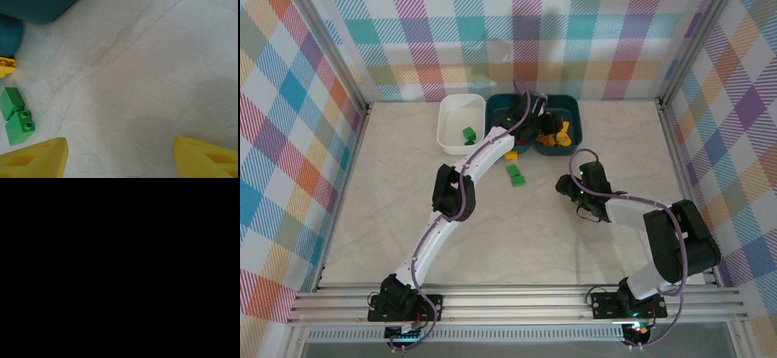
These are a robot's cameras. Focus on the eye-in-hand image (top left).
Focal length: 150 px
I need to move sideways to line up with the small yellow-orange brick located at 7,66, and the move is 164 millimeters to the left.
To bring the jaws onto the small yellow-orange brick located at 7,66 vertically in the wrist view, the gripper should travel 8 millimeters up.
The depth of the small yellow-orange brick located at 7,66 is 213 millimeters.
